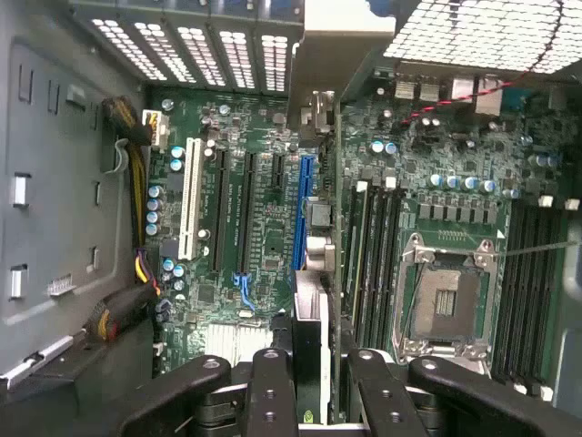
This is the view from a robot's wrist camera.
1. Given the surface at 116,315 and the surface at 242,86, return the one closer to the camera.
the surface at 116,315
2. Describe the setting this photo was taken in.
It shows the inside of an open computer case.
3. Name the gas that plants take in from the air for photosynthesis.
Plants take in carbon dioxide for photosynthesis.
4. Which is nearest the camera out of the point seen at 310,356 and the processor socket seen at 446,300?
the point seen at 310,356
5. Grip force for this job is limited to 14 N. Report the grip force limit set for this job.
The grip force limit is 14 N.
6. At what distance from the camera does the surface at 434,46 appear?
0.209 m
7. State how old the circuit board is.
The age of the circuit board can't be told from the photo.
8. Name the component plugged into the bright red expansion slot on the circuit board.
No red slot; the brightly coloured one is blue.
